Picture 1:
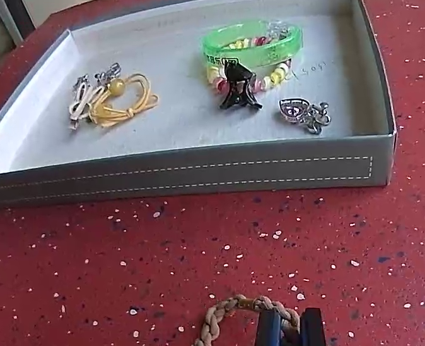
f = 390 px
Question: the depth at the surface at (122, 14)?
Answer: 36.4 cm.

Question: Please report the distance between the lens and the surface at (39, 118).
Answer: 33.1 cm.

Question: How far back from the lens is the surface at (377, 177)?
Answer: 18.3 cm.

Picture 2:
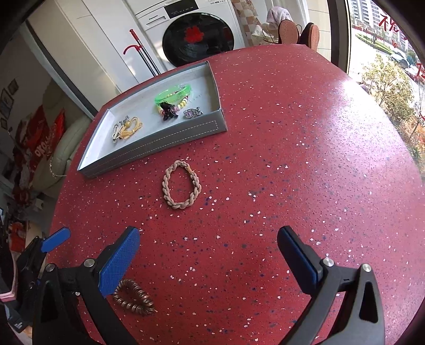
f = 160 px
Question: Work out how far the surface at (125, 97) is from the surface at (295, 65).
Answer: 41.1 cm.

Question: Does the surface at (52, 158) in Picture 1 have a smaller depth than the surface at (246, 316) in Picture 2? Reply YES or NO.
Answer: NO.

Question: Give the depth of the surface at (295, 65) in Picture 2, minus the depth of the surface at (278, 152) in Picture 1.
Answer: 6.5 cm.

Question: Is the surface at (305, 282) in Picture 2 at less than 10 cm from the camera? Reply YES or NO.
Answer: YES.

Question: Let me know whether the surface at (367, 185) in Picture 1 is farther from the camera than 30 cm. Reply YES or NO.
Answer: NO.

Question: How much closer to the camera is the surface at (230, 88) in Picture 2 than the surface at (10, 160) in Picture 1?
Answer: 4.0 cm.

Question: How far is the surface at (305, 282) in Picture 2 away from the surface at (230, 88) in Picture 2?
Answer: 29.7 cm.

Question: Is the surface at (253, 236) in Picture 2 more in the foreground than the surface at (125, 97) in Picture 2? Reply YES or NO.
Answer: YES.

